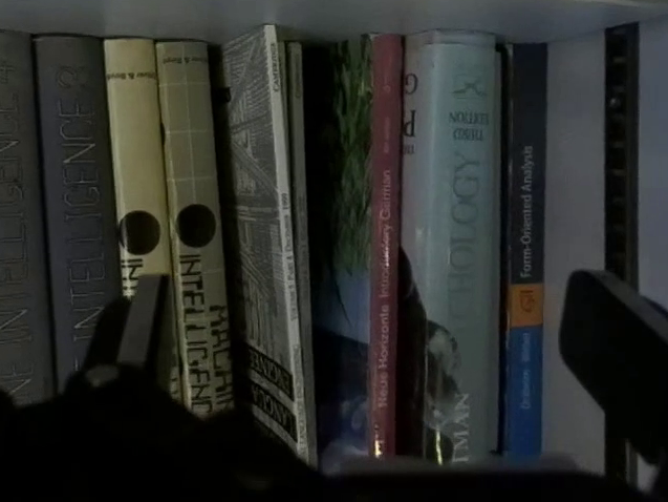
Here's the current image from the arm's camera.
Please verify whether the lens is less than 27 in from the spot at (303, 264). Answer yes or no.
Answer:
yes
please estimate depth for the spot at (103, 117)
Use a full sentence.
Answer:
Looking through the camera, the spot at (103, 117) is about 13.9 in away.
How far into the scene is the spot at (462, 68), counting from the camera? Use a full sentence.
Answer:
Looking through the camera, the spot at (462, 68) is about 14.5 in away.
distance from camera to the spot at (192, 93)? Use a full sentence.
Answer:
From the lens, the spot at (192, 93) is about 14.6 in away.
Estimate depth: the spot at (121, 248). Use a full sentence.
Answer:
Relative to the camera, the spot at (121, 248) sits at a depth of 14.4 in.
Estimate the distance between the camera and the spot at (329, 330). Use a full sentence.
Answer:
By my estimate, the spot at (329, 330) is 16.1 in from the camera.
Tell me the distance from the camera to the spot at (259, 342). Use a full sentence.
Answer:
In camera coordinates, the spot at (259, 342) has a depth of 15.6 in.
What distance is there between the spot at (192, 93) and the spot at (103, 117)? Use a full sentence.
Answer:
The spot at (192, 93) and the spot at (103, 117) sit about 1.9 in from each other.
